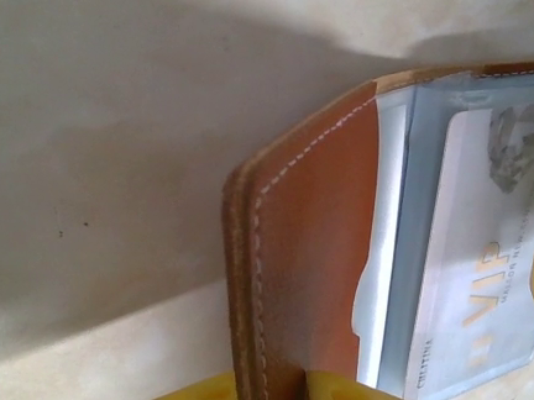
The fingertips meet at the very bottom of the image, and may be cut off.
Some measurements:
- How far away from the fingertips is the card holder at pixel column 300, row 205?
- 39 millimeters
